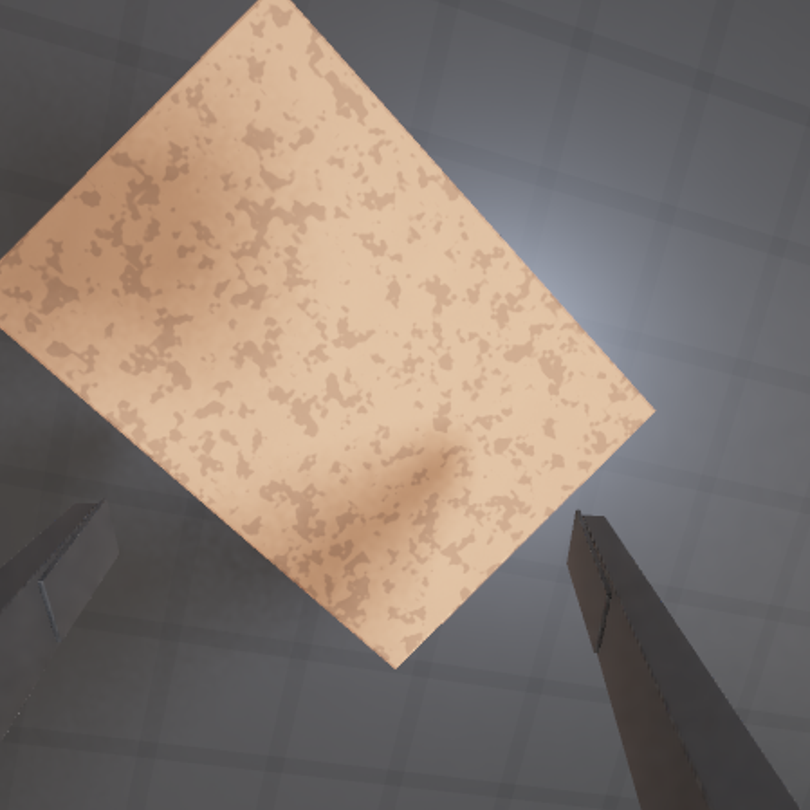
Input: how far r the fingers from pixel (711, 145)
Output: 13.6 centimetres
Input: For the next grasp on the box at (316, 332), shift left or shift right?
Output: left
Input: how far do I still have to push forward to be even with the box at (316, 332)
Output: 4.8 centimetres
Input: Is pixel (55, 138) less than 30 centimetres from where the fingers end?
Output: yep
Input: Where is pixel (466, 367) left-right relative to the gripper fingers, and how far?
Output: right by 2.2 centimetres
Input: Give the vertical distance between the gripper's pointing direction and the box at (316, 332) in the hand-mounted camera view.
Output: up by 1.5 centimetres
